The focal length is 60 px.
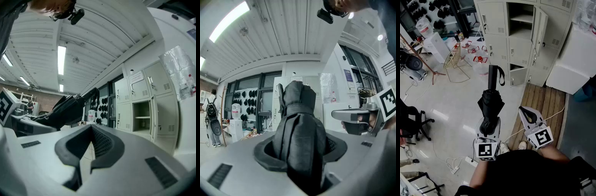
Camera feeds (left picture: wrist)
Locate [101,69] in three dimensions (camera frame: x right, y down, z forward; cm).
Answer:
(17.4, -114.1, 217.6)

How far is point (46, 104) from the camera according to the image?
3452 mm

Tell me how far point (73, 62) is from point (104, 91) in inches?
73.39

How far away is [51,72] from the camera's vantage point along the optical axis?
198.0cm

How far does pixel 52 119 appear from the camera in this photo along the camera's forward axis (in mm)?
138

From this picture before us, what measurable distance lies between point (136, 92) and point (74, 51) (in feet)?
6.119

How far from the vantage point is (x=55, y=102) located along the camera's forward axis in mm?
3865

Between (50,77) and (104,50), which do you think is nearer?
(104,50)

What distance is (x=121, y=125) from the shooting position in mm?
881

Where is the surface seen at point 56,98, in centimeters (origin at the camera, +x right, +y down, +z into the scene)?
(-331.7, 9.0, 396.3)

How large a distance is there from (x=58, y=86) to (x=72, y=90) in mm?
1195

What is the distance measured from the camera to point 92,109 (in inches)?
133.33

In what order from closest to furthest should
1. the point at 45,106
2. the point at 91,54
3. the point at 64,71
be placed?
the point at 91,54, the point at 64,71, the point at 45,106

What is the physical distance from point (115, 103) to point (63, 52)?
7.160 feet

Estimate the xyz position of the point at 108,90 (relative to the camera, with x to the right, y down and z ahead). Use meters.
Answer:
(0.421, -0.323, 2.371)

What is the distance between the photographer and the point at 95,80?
2.801 meters

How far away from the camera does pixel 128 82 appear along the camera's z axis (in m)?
0.913

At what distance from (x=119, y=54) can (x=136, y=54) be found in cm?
51.6

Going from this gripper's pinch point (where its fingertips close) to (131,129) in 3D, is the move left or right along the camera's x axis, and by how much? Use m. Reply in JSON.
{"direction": "right", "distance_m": 0.509}

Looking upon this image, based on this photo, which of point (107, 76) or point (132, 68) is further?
point (107, 76)

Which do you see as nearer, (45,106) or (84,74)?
(84,74)

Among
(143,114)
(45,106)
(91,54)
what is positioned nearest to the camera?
(143,114)

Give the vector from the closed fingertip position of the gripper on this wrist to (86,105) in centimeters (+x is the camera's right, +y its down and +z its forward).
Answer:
(-75.2, 48.2, 391.4)

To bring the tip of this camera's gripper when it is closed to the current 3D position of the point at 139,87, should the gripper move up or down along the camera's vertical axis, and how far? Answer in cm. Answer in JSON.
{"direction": "up", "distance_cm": 19.4}

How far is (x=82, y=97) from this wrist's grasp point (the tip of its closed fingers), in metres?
0.120

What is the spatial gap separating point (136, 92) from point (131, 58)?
1192mm

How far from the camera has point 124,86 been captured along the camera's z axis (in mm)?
977
